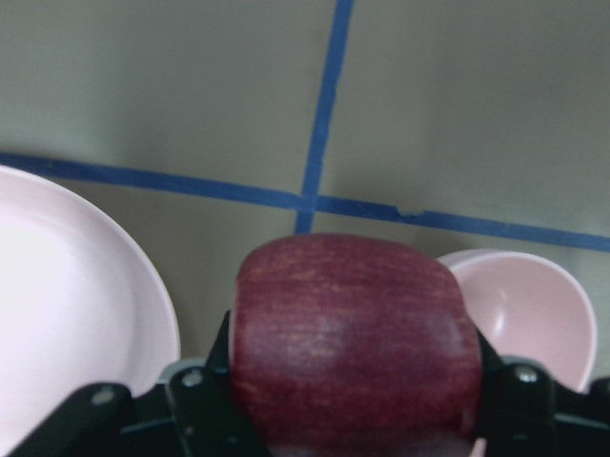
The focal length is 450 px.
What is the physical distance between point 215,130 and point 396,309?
0.17 meters

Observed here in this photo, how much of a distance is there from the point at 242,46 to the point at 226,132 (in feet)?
0.15

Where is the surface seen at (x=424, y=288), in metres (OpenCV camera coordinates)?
(0.030, 0.017, 0.121)

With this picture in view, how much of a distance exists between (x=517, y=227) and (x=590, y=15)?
0.13 m

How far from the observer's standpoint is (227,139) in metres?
0.24

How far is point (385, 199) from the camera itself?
264 millimetres

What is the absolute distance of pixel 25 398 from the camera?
256mm

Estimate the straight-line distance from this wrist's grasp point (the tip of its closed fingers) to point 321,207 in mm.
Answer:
113

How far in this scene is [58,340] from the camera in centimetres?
25.2

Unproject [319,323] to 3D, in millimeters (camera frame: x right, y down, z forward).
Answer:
(2, 24, 111)

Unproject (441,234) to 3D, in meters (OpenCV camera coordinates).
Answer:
(0.079, 0.005, 0.274)

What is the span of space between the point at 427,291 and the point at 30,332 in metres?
0.23

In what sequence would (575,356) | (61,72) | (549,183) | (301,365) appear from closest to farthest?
(301,365)
(61,72)
(575,356)
(549,183)

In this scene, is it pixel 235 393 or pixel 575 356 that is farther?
pixel 575 356

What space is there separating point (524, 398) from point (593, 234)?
0.24 m

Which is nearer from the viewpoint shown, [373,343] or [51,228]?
[373,343]

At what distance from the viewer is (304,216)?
260mm

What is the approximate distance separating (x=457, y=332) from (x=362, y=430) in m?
0.04

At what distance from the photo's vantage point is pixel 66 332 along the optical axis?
0.826 feet

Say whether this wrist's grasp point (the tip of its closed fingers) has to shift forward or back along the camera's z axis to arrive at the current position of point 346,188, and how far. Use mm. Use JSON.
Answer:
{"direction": "forward", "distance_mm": 101}

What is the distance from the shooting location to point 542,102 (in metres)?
0.27

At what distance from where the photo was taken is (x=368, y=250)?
0.426ft

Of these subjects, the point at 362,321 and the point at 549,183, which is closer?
the point at 362,321

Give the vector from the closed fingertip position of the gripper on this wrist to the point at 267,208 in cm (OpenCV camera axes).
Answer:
(-3.8, -4.9, 9.7)

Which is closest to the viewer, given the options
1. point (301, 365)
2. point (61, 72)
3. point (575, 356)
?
point (301, 365)

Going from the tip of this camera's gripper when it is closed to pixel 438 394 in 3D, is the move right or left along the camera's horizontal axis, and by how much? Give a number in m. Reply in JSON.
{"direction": "right", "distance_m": 0.019}

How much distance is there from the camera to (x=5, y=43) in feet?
0.72
